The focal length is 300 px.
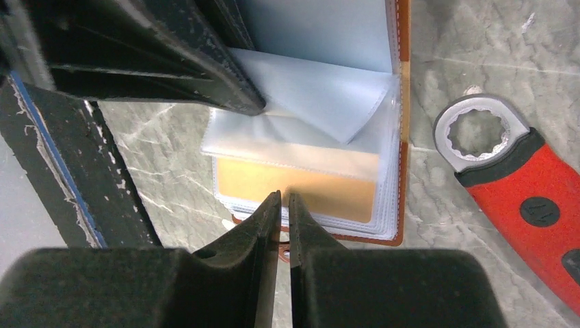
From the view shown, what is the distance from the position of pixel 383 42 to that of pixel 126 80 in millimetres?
100

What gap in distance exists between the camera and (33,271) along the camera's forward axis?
0.032m

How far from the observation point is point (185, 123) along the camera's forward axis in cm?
18.4

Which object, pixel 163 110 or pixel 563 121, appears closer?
pixel 563 121

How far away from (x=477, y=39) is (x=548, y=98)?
3.6 centimetres

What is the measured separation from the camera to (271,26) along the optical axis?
121mm

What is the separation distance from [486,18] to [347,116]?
0.213ft

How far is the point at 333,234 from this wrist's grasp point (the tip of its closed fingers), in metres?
0.035

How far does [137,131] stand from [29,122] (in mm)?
109

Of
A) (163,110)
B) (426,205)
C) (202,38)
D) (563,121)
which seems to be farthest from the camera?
(163,110)

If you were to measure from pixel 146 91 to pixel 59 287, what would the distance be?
10.5 centimetres

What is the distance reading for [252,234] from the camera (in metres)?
0.090

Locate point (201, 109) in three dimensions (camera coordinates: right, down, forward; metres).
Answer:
(-0.056, -0.031, 0.176)

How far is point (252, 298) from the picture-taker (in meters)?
0.061

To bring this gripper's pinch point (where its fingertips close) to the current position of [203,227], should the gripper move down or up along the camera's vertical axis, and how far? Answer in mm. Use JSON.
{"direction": "down", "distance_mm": 28}

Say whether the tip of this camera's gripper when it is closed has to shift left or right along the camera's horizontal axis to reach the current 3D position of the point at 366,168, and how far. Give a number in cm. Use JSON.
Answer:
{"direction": "right", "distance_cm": 3.8}

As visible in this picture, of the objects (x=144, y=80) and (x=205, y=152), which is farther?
(x=205, y=152)

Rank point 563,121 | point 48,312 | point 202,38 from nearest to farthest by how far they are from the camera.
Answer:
point 48,312 → point 202,38 → point 563,121

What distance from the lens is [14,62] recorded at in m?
0.088

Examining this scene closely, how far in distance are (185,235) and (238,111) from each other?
5.09 inches

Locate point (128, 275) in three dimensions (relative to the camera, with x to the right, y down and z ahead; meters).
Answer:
(-0.018, 0.012, 0.031)

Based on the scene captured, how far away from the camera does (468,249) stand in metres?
0.149

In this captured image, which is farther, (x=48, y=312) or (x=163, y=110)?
(x=163, y=110)

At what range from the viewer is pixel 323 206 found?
14.9 cm

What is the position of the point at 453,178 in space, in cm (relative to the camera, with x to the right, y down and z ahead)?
(7.4, 0.7, 13.9)

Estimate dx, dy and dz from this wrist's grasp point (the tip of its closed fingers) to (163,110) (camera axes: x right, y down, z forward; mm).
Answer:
(-78, -52, 37)

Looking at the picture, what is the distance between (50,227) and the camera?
28.2cm
